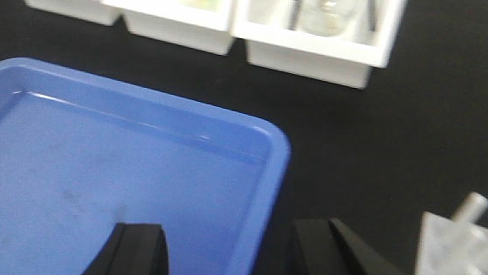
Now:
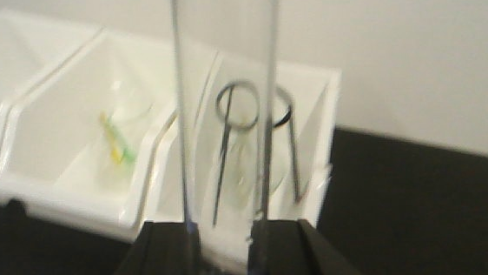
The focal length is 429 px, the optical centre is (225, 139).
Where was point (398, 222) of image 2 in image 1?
[467, 53]
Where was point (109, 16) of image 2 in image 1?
out of view
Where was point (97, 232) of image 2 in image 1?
[188, 49]
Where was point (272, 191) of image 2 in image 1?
[347, 19]
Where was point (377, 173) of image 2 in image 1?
[451, 13]
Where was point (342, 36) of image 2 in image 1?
out of view
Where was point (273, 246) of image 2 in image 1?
on the gripper
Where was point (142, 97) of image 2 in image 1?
out of view
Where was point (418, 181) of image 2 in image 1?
out of view
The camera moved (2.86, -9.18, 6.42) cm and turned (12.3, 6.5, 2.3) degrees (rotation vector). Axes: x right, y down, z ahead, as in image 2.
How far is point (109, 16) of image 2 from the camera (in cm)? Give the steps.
Match in image 1: out of view, so can't triangulate
Depth by eye ≈ 62.5 cm
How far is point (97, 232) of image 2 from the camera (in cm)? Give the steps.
Match in image 1: (188, 49)
Lens distortion: small
Corrected for the turn = (188, 49) rotated by (-12.3, -6.5, -2.3) degrees = (138, 144)
Shift in y = 144 - 232 = -88 px
Pixels from centre = 144 - 139 = 5 px
Depth = (focal length × move down - pixels from centre × move ahead) / shift = (429 × (-9.18) - 5 × 6.42) / (-88) = (-3938.22 - 32.1) / (-88) = -3970.32 / (-88) = 45.1 cm
